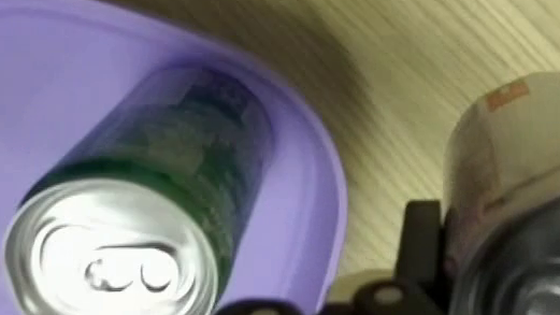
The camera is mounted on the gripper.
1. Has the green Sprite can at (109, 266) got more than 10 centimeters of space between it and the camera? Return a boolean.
true
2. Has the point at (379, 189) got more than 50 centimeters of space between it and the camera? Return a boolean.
false
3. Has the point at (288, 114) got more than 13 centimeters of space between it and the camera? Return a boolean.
true
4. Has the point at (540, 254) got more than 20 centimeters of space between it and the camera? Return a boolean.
false
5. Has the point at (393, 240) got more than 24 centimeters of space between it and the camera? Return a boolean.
true
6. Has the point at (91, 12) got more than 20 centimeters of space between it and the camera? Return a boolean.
true
